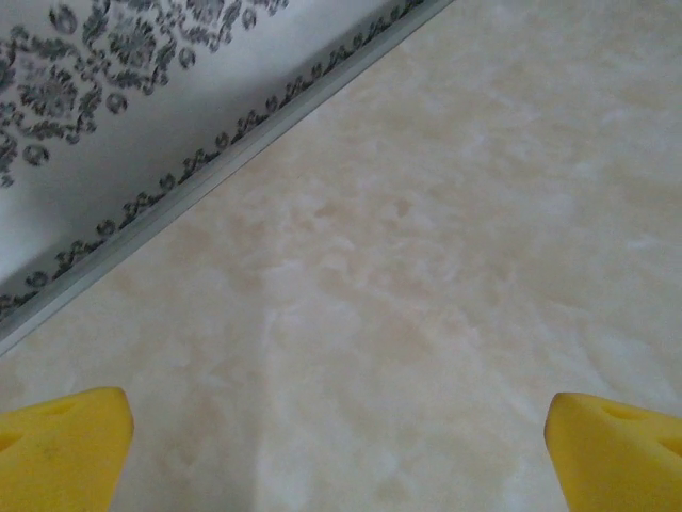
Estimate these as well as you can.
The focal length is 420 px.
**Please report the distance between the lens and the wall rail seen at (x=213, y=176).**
0.299 m

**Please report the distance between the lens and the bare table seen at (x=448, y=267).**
0.238 m

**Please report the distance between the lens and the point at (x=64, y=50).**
0.237 m

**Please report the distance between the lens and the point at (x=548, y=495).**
0.178 m

